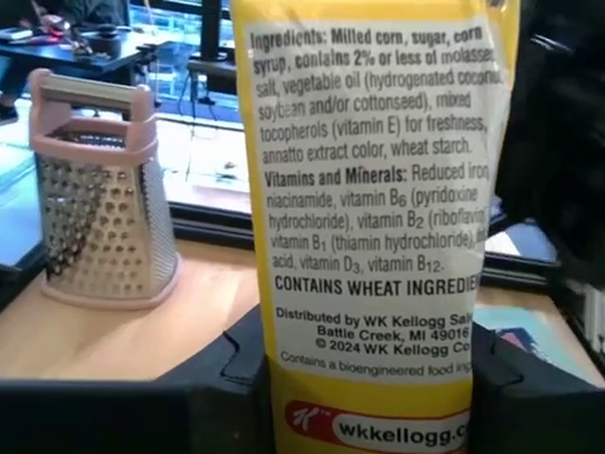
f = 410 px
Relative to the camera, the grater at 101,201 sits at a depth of 42.1 centimeters.
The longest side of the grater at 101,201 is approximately 24.8 centimeters.
